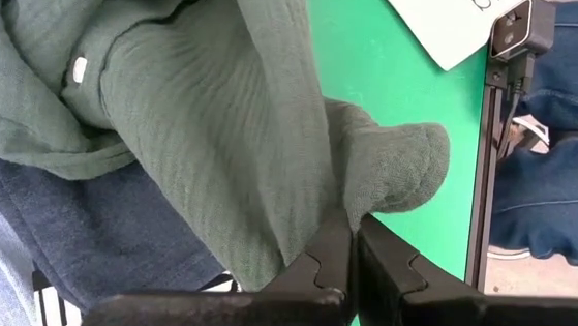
Depth of the navy garment at [110, 235] from the viewer?
=> 19.1 cm
What's the distance to point [102, 193] from the camera position?
=> 19.6 cm
i need the depth for point [3, 295]
=> 20.6 cm
Tell me how far into the scene point [267, 236] sits, measured from the camera.
=> 13.4 cm
Is it more than 40 cm from the camera to point [71, 168]?
=> nope
How far does point [80, 120] lie from the point of view of this shot?
=> 17.8 cm
Report the depth value at point [354, 256].
=> 8.5 cm
